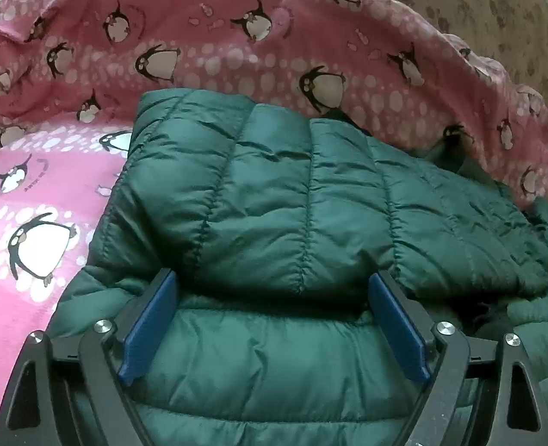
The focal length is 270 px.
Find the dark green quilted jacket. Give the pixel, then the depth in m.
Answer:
[299, 226], 0.114 m

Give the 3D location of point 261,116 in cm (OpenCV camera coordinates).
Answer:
(-0.8, -7.2, 17.0)

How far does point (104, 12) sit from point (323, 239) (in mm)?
372

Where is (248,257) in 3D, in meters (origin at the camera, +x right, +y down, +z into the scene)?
(-0.010, 0.014, 0.105)

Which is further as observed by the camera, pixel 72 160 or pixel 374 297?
pixel 72 160

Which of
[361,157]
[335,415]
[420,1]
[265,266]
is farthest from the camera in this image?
[420,1]

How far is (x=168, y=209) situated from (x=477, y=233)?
18.6cm

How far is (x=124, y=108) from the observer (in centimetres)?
25.4

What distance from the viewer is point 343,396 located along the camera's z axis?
0.079 metres

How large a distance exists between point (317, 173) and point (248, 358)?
9.9 centimetres

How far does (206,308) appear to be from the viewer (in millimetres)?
100

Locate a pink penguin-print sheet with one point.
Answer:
(41, 200)

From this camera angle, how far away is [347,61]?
24.6 cm

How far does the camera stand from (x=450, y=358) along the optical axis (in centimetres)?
5.6

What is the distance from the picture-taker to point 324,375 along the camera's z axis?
0.084m

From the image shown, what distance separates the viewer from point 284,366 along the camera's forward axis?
8.4 centimetres

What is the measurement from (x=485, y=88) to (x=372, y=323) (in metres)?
0.329

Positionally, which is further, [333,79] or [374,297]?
[333,79]

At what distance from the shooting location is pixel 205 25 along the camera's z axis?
232mm
